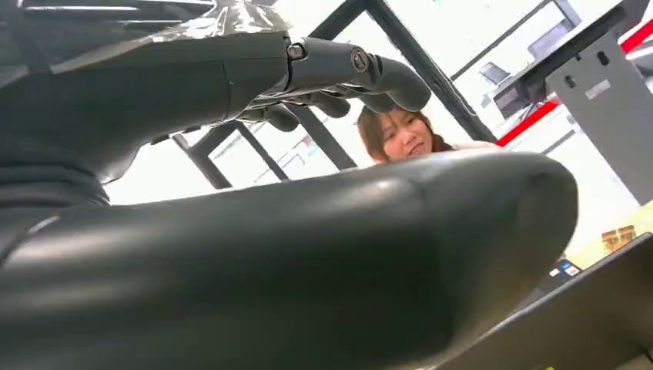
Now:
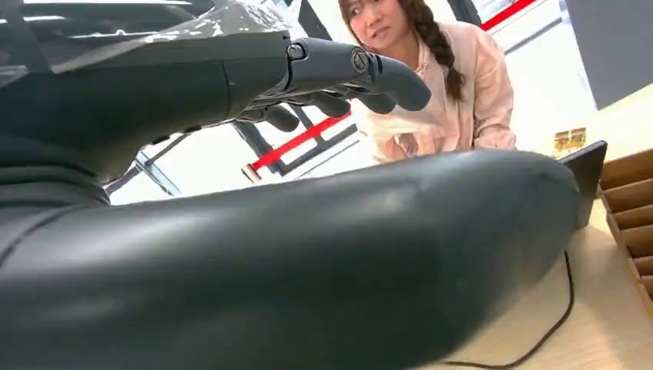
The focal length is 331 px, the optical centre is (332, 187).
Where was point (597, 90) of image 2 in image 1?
[635, 189]
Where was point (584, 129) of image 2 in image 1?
[632, 227]
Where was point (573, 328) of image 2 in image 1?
out of view
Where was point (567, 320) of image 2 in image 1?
out of view
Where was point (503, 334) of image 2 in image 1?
out of view
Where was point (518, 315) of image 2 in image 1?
out of view
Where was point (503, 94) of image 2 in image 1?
hidden
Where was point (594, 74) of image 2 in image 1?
[624, 174]
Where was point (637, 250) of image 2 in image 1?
out of view
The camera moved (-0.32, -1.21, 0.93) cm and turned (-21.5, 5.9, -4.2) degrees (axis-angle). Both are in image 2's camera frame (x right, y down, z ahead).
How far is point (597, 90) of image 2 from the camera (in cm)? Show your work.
In image 1: (635, 189)
Lens distortion: small
With the camera's turn undone = (635, 189) rotated by (21.5, -5.9, 4.2) degrees = (595, 86)
Disparity in y = 86 - 90 = -4 px, too small to triangulate
Estimated depth ≈ 115.3 cm
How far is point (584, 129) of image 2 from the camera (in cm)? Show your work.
In image 1: (632, 227)
Lens distortion: small
With the camera's turn undone = (632, 227) rotated by (21.5, -5.9, 4.2) degrees = (579, 122)
Disparity in y = 122 - 129 = -7 px, too small to triangulate
Estimated depth ≈ 62.6 cm
